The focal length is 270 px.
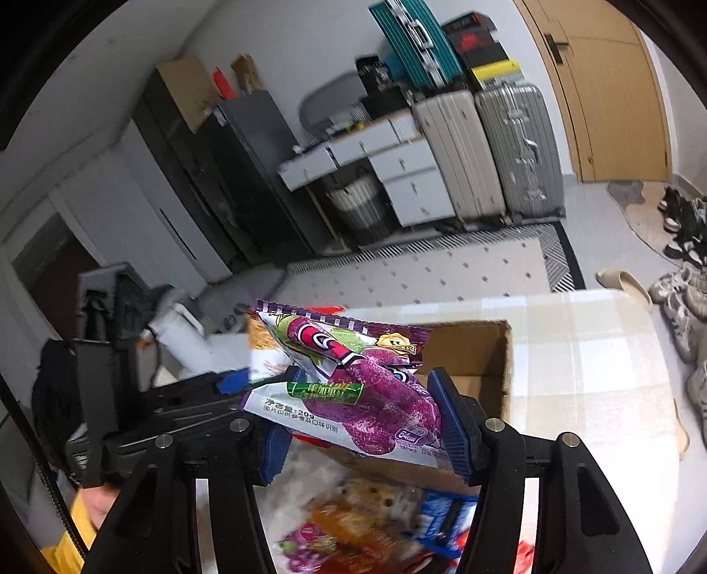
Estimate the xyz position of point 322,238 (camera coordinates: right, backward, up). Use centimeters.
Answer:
(-33.5, -204.9, 53.3)

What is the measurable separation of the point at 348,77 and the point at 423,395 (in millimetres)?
1976

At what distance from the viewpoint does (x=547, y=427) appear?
231 millimetres

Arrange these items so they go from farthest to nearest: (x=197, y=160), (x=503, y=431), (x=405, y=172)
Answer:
(x=197, y=160) > (x=405, y=172) > (x=503, y=431)

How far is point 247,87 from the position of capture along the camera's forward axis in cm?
150.2

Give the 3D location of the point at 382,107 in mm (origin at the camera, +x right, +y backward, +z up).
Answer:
(94, -1207, 1105)

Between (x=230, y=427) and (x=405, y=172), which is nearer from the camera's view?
(x=230, y=427)

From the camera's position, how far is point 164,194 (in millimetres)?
2217

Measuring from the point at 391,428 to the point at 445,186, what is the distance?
154.7 cm

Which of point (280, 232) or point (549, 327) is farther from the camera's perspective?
point (280, 232)

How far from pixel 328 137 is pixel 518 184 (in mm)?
1201

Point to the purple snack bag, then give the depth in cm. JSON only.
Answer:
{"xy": [353, 379], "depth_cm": 10.4}

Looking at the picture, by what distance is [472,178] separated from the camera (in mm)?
1284

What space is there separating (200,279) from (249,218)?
1580 millimetres

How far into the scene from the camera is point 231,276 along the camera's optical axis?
283.7 cm

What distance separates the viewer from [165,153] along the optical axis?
1.82m

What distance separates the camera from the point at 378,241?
183.7cm

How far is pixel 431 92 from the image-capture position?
106.3 cm
